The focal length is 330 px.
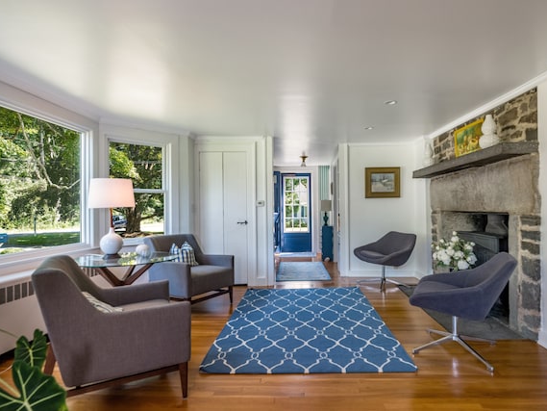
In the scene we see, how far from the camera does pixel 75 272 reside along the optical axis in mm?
2286

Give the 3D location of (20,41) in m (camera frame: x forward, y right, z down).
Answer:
(2.09, -1.57, -1.02)

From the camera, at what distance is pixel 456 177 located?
386 centimetres

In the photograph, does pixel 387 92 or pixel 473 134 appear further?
pixel 473 134

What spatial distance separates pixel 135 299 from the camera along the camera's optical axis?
8.16 ft

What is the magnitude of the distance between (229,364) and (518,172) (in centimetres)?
286

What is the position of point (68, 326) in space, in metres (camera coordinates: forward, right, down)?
(1.78, -1.08, 0.64)

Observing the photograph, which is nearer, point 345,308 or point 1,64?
point 1,64

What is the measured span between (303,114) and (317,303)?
7.07 ft

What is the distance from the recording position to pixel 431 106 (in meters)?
3.32

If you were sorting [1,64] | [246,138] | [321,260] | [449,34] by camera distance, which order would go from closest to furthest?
[449,34] → [1,64] → [246,138] → [321,260]

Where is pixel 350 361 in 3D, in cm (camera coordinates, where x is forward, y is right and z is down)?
(240, 57, 115)

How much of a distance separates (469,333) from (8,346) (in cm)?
377

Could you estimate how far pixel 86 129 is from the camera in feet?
12.1

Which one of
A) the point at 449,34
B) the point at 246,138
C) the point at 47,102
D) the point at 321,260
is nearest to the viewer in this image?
the point at 449,34

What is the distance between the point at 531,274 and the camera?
2665 millimetres

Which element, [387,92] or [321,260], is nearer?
[387,92]

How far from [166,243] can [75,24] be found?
2530 mm

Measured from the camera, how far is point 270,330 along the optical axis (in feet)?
9.89

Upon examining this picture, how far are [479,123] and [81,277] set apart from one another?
12.8 feet

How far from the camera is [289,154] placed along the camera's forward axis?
6.36 meters

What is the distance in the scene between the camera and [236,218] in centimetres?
486

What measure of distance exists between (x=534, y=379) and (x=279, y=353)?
1.74 metres
